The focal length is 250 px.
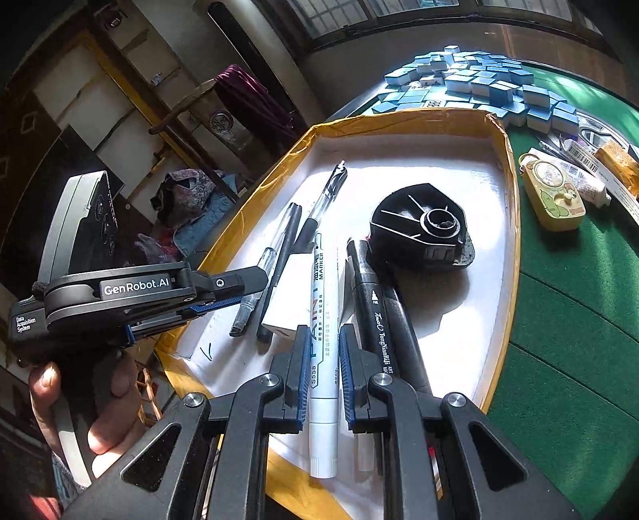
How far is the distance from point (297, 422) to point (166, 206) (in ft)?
5.20

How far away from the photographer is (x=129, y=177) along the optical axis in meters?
1.21

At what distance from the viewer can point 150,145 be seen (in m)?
1.24

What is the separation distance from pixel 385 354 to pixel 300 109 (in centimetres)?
181.0

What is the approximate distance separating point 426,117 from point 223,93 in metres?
0.94

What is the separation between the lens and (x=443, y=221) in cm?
13.1

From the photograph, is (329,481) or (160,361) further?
(160,361)

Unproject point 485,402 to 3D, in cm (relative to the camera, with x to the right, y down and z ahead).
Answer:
(6.1, 4.9, 6.7)

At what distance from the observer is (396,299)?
0.445 ft

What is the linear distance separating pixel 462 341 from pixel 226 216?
1.127 feet

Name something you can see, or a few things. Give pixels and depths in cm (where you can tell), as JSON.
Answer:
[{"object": "green felt", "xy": [579, 320]}, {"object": "white charger", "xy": [287, 296], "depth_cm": 15.7}, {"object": "tube", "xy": [587, 179]}, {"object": "black art marker", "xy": [374, 312], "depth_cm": 12.8}, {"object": "white paint marker", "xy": [324, 352], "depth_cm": 11.4}, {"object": "yellow case", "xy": [553, 196]}]

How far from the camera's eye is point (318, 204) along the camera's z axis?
231 millimetres

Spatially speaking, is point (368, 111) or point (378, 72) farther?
point (378, 72)

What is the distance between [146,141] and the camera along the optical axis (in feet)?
3.93

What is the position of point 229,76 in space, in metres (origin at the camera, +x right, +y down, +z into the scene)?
(-0.374, -0.792, 0.716)

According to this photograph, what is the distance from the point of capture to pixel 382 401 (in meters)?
0.07

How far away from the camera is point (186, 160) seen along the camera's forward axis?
1.44 meters

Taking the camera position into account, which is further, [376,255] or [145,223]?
[145,223]
